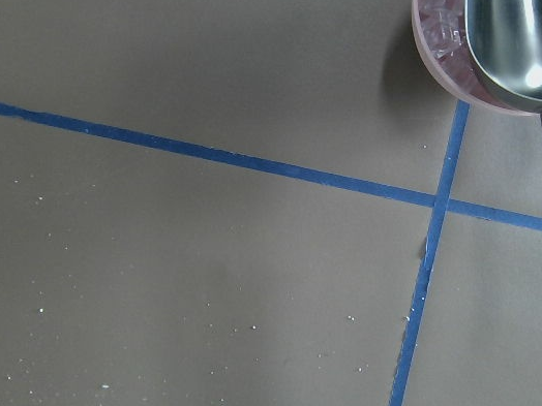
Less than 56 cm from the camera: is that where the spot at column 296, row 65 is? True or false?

true

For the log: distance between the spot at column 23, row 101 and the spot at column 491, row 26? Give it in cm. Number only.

35.0

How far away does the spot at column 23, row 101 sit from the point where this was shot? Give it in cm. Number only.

39.0

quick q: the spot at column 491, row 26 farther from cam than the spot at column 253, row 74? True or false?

false

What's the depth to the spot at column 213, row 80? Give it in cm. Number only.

37.8

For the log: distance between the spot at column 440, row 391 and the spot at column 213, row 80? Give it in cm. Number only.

30.5

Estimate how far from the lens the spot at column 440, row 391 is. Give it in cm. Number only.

37.7

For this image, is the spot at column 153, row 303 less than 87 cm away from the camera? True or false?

true

